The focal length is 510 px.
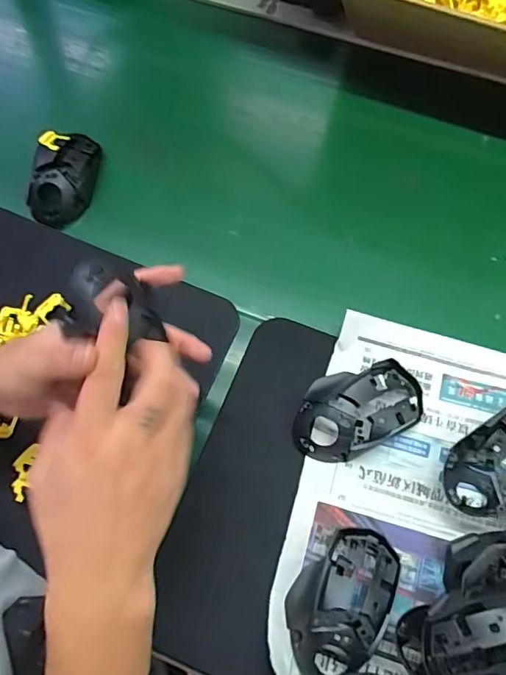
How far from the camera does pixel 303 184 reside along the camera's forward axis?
56.5cm

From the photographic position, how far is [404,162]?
0.577 meters

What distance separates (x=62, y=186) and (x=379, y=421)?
397mm

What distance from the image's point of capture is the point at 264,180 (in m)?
0.569

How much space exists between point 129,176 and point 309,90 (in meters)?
0.238

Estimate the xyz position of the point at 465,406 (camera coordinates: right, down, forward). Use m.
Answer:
(0.192, 0.062, 0.462)

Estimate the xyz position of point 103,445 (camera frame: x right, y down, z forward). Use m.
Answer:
(-0.084, 0.061, 0.287)

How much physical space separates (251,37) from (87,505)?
60.8cm

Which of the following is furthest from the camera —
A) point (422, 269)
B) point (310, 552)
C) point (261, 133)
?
point (261, 133)

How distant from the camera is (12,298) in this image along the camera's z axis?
19.67 inches

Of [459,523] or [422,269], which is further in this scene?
[422,269]

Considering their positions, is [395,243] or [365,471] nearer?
[365,471]

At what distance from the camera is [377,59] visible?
2.060ft

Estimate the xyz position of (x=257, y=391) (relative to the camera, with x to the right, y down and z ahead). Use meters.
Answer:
(0.004, 0.050, 0.470)

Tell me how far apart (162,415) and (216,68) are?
484 millimetres

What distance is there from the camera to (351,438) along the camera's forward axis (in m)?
0.433

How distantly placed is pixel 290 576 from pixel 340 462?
102mm

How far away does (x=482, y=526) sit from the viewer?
1.396ft

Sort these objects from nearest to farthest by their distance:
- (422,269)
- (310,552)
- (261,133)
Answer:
(310,552), (422,269), (261,133)

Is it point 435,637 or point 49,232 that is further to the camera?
point 49,232

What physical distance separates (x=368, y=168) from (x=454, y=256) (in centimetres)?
13.7

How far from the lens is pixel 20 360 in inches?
12.95

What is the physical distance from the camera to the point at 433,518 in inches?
17.05
